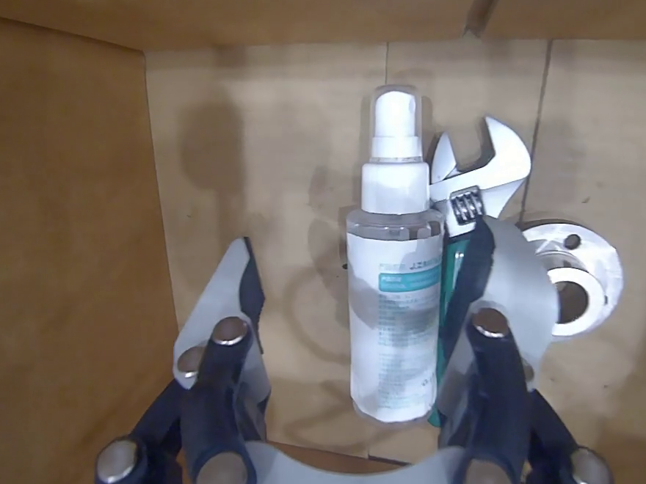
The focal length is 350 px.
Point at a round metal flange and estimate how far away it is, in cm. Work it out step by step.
Location: (583, 265)
Edges: (564, 222), (595, 327)
Size in pixels = √((595 - 564)² + (327 - 222)²) = 109 px
True size ≈ 4.3 cm
Distance from the camera = focal length × true size / size in pixels = 350 × 4.3 / 109 = 13.8 cm
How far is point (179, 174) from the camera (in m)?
0.18
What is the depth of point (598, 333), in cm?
16.1
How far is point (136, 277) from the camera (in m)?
0.18
